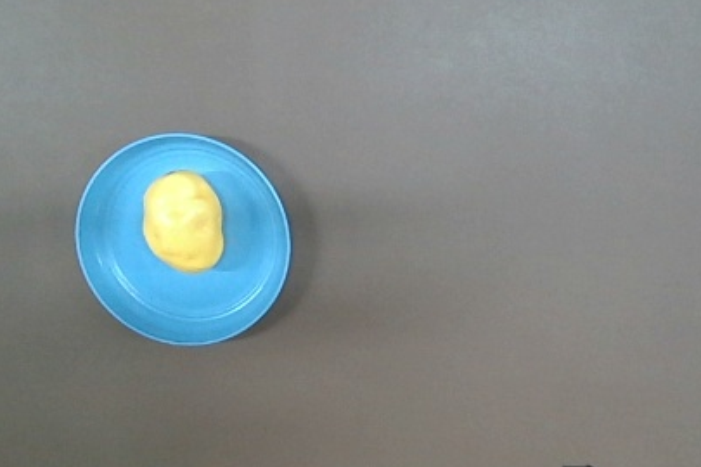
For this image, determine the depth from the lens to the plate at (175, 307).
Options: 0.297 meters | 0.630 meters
0.630 meters
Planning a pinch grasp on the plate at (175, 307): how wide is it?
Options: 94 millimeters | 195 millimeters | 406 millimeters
195 millimeters
